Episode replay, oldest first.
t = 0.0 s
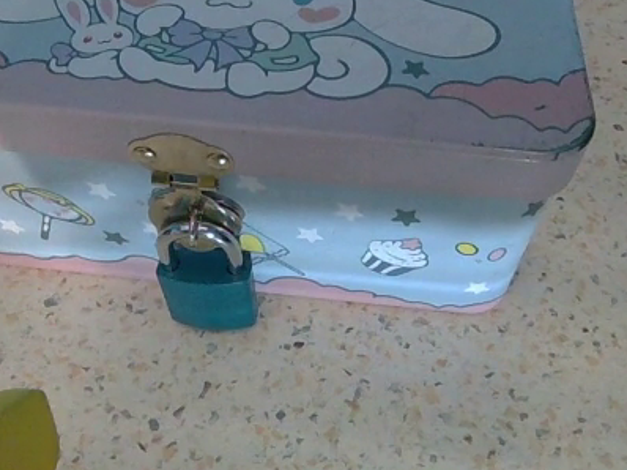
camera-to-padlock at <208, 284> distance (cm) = 16.0
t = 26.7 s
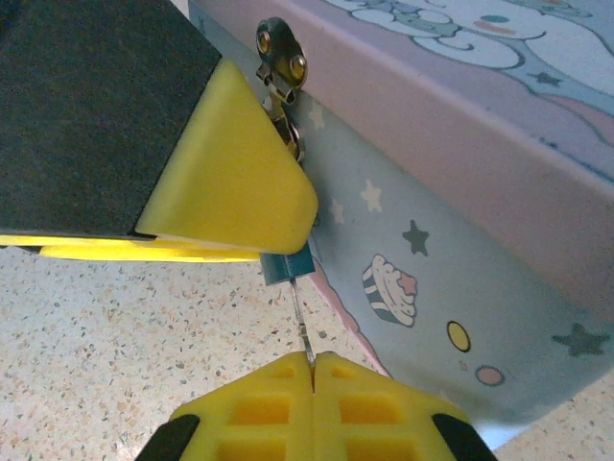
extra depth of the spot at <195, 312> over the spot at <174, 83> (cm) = 12.9
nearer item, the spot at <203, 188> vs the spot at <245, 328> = spot at <203, 188>
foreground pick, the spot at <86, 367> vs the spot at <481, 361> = spot at <481, 361>
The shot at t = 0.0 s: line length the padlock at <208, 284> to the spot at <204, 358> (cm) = 2.8
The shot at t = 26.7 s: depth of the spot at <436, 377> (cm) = 8.4
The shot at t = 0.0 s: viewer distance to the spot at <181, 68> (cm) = 13.3
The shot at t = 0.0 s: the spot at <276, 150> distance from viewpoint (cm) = 12.8
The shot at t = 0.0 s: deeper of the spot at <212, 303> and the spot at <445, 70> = spot at <212, 303>
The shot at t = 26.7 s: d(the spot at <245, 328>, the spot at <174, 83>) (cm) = 13.9
